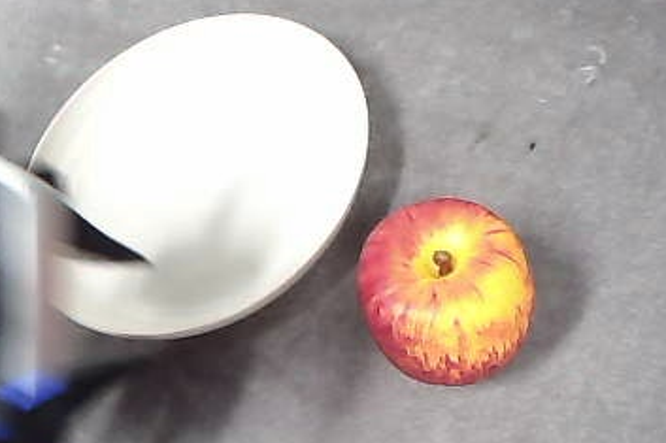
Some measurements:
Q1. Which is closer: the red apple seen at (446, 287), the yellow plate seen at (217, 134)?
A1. The red apple

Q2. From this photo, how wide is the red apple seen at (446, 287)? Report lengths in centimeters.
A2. 6.4 cm

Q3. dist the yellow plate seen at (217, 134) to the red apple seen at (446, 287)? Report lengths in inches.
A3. 8.2 in

